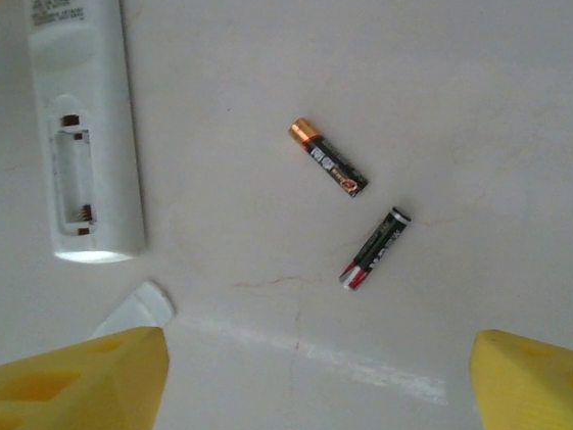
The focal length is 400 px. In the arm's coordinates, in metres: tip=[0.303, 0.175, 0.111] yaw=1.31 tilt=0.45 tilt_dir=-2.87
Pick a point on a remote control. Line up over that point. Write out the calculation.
Remote control: pixel (86, 112)
Spot straight below the gripper: (366, 263)
Gap right in the image ≈ -0.139 m
Gap up in the image ≈ 0.071 m
Image right, in the arm's axes = (cos(yaw), sin(yaw)) = (cos(1.31), sin(1.31)) = (0.258, 0.966)
Image up, in the arm's axes = (-sin(yaw), cos(yaw)) = (-0.966, 0.258)
Move = gap right × image right + gap up × image up = -0.139 × (0.258, 0.966) + 0.071 × (-0.966, 0.258) = (-0.104, -0.116) m
Goal = tip + move = (0.303, 0.175) + (-0.104, -0.116) = (0.199, 0.059) m
Length of the move = √((-0.104)² + (-0.116)²) = 0.156 m
Already lined up (within 0.02 m)? 0.156 ≥ 0.02, so no
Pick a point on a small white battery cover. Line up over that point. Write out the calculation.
Small white battery cover: pixel (137, 312)
Spot straight below the gripper: (366, 263)
Gap right in the image ≈ -0.128 m
Gap up in the image ≈ -0.037 m
Image right, in the arm's axes = (cos(yaw), sin(yaw)) = (cos(1.31), sin(1.31)) = (0.258, 0.966)
Image up, in the arm's axes = (-sin(yaw), cos(yaw)) = (-0.966, 0.258)
Move = gap right × image right + gap up × image up = -0.128 × (0.258, 0.966) + (-0.037) × (-0.966, 0.258) = (0.003, -0.133) m
Goal = tip + move = (0.303, 0.175) + (0.003, -0.133) = (0.306, 0.042) m
Length of the move = √(0.003² + (-0.133)²) = 0.133 m
Already lined up (within 0.02 m)? 0.133 ≥ 0.02, so no
